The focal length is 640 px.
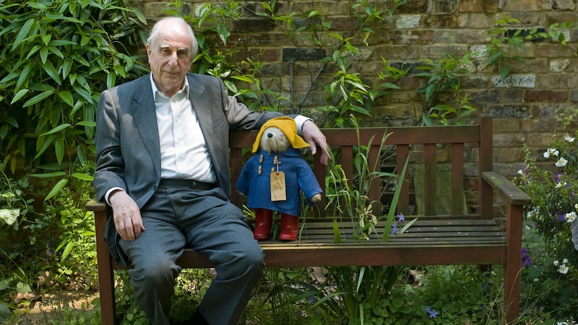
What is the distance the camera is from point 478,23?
4551 mm

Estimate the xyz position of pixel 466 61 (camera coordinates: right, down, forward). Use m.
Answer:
(1.24, -0.71, 4.47)

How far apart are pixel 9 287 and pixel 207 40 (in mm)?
2124

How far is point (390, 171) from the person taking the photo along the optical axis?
15.4 ft

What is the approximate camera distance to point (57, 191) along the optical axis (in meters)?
4.12

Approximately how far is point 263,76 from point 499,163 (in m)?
1.84

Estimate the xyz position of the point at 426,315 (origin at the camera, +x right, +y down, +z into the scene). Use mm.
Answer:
(723, 807, 3373)

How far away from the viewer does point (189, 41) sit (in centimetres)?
329

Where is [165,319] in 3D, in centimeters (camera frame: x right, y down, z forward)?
(-59, 75, 304)

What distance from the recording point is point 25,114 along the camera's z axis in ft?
14.6

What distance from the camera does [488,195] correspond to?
12.0 feet

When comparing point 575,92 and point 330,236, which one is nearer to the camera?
point 330,236

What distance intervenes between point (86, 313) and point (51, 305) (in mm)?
389

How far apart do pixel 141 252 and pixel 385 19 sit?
2.54 m

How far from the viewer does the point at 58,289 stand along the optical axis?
4.34 m

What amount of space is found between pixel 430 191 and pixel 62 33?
263 centimetres

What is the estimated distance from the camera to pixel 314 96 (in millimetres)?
4621

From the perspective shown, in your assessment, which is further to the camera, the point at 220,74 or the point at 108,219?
the point at 220,74

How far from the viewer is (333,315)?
3.53m

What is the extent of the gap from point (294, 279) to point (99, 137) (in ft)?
4.50

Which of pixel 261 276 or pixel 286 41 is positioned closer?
pixel 261 276
